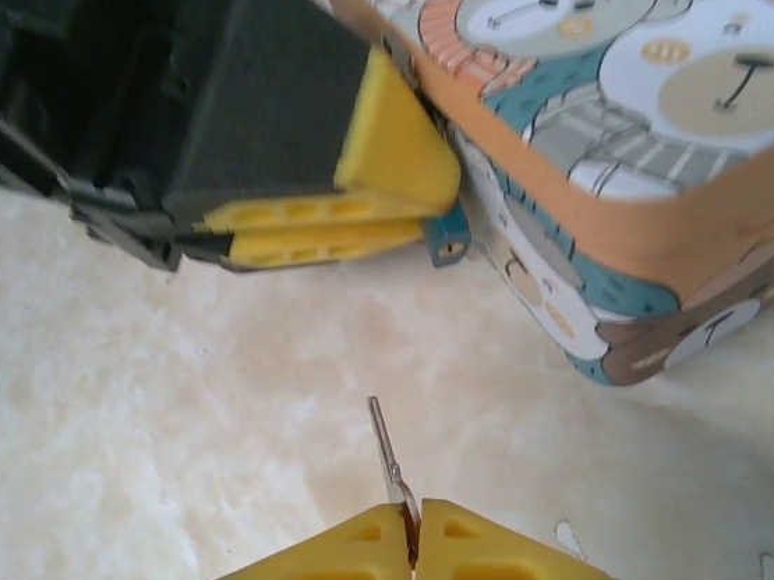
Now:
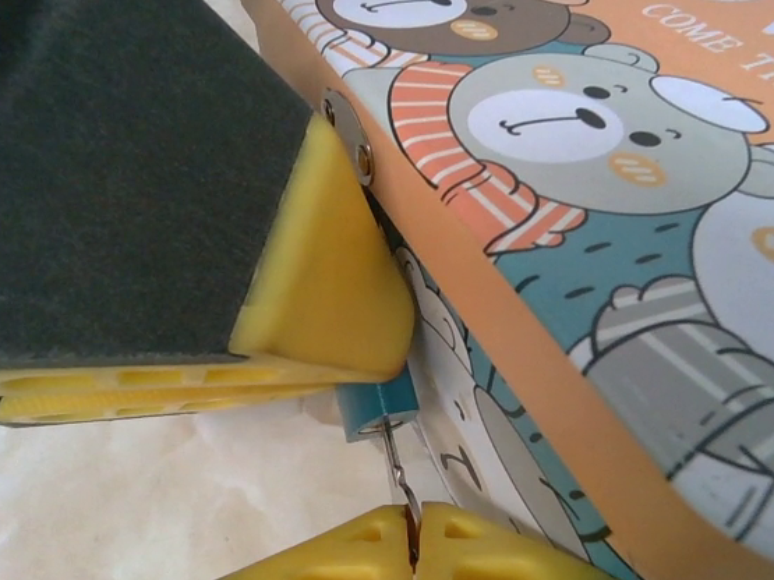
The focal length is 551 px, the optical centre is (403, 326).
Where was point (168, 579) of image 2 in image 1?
[332, 352]
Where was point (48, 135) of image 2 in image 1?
[252, 34]
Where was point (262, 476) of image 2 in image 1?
[384, 284]
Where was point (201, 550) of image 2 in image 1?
[351, 333]
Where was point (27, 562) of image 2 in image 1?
[246, 358]
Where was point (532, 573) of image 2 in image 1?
on the gripper
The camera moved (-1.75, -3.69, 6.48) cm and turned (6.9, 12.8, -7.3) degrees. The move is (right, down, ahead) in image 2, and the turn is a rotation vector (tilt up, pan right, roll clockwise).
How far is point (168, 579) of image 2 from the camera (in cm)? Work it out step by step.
Match in image 1: (332, 352)
Lens distortion: small
Without the rotation = (332, 352) rotated by (-6.9, -12.8, 7.3) degrees = (192, 405)
Disparity in y = 405 - 579 = -174 px
Pixels from centre = 405 - 326 = 79 px
Depth = (focal length * move down - pixels from centre * move ahead) / disparity = (551 * (-3.69) - 79 * 6.48) / (-174) = (-2033.19 - 511.92) / (-174) = -2545.11 / (-174) = 14.6 cm
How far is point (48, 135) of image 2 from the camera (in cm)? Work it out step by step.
Match in image 1: (252, 34)
Lens distortion: small
Without the rotation = (252, 34) rotated by (-6.9, -12.8, 7.3) degrees = (159, 70)
Disparity in x = 159 - 48 = 111 px
Pixels from centre = 159 - 403 = -244 px
Depth = (focal length * move right - pixels from centre * move ahead) / disparity = (551 * (-1.75) - (-244) * 6.48) / 111 = (-964.25 - (-1581.12)) / 111 = 616.87 / 111 = 5.6 cm
